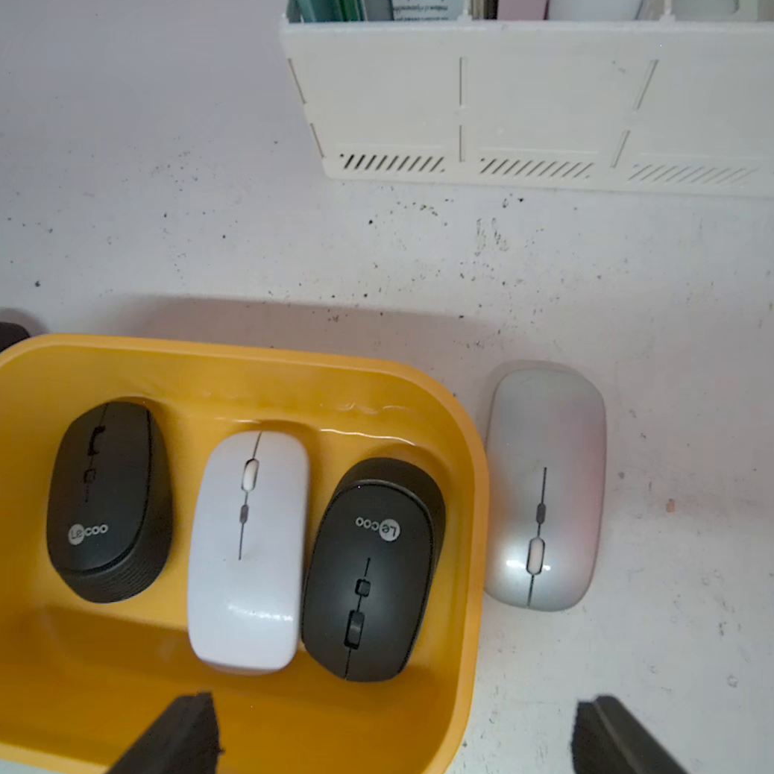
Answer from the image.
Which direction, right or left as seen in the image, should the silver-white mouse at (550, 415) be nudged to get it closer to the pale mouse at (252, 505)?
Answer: left
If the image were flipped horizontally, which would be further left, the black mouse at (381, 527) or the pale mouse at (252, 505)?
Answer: the black mouse
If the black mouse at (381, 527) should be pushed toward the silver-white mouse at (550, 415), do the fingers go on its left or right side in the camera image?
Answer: left
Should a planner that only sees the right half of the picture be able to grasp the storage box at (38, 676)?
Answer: no
